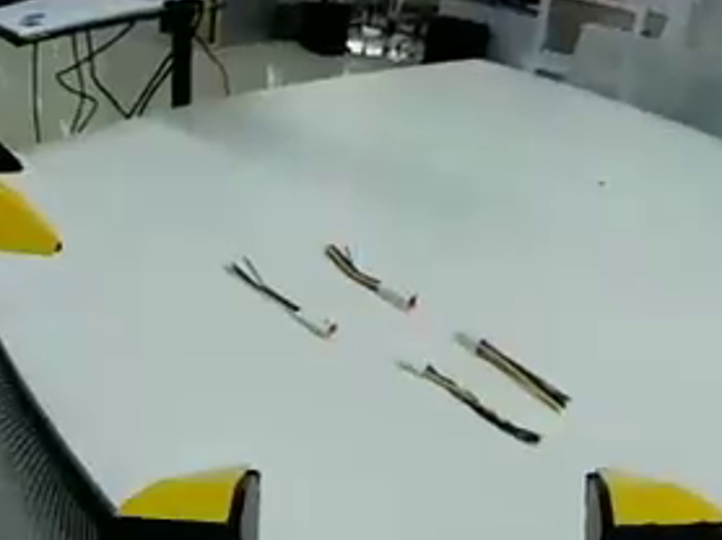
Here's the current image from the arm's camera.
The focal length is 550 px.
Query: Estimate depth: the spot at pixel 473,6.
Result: 437.7 centimeters
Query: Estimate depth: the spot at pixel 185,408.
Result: 26.9 centimeters
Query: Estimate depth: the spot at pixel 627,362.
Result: 33.0 centimeters
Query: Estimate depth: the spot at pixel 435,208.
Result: 49.6 centimeters
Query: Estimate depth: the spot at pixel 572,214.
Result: 52.1 centimeters
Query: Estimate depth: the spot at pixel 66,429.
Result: 24.3 centimeters
